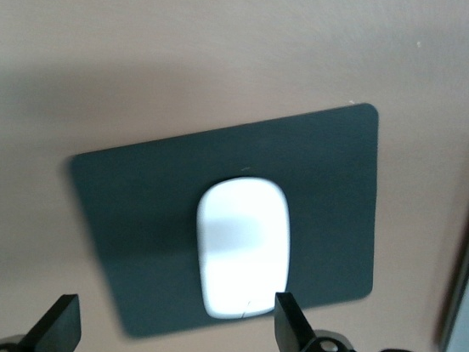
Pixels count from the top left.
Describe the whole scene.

A white computer mouse rests on a dark mat with rounded corners, which lies on a pale beige surface. Two black gripper fingers reach in from the bottom of the view. Part of another dark-edged object shows at the right edge.

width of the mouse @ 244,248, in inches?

2.5 inches

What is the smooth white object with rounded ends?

It is a computer mouse.

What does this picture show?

It shows a robot gripper's view of a white mouse on a dark mat, on a light surface.

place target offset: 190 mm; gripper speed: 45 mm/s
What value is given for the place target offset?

190 mm

